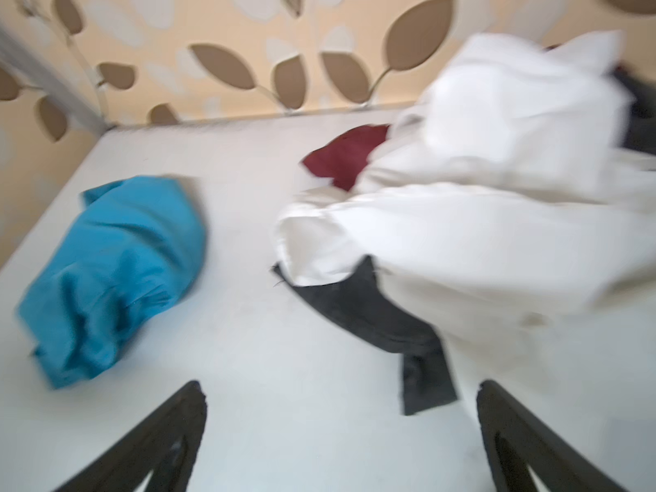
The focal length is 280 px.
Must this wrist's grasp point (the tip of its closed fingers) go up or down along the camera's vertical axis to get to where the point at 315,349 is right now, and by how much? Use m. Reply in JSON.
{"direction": "down", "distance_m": 0.055}

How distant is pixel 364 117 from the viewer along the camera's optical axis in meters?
0.446

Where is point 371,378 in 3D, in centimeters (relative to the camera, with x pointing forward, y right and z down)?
(27.2, 4.3, 12.1)

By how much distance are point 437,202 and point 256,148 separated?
39.8 centimetres

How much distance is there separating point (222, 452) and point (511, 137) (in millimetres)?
365

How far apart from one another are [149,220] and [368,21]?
0.410 meters

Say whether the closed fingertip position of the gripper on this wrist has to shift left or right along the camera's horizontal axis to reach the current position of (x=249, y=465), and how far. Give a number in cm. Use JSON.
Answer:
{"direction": "left", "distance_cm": 7.6}

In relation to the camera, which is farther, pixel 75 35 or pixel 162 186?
pixel 75 35

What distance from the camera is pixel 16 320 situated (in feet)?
1.450

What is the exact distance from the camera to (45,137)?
1.984 ft

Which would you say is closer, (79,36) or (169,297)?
(169,297)

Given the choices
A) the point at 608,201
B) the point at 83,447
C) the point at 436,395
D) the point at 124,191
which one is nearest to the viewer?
the point at 608,201

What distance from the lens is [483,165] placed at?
20.4cm

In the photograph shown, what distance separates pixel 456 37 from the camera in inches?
14.37

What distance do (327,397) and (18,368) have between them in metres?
0.443

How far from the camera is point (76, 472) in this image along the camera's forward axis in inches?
12.29

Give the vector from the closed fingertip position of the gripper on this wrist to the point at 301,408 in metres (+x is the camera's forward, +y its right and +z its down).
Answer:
(0.181, -0.028, 0.102)

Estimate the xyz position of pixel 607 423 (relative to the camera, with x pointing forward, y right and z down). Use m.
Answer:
(0.210, 0.219, 0.130)

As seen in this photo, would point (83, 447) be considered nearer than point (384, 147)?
No

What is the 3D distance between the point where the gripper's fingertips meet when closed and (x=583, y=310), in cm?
14.8

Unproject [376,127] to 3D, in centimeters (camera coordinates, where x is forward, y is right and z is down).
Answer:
(38.0, 6.8, -15.6)

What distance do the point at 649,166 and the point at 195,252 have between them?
1.538 ft

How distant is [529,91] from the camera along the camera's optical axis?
7.27 inches

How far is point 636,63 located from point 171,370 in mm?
683

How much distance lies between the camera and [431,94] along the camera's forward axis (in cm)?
23.2

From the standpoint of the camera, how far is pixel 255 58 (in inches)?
18.03

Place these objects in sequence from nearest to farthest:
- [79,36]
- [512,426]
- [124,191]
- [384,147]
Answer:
[512,426] → [384,147] → [124,191] → [79,36]
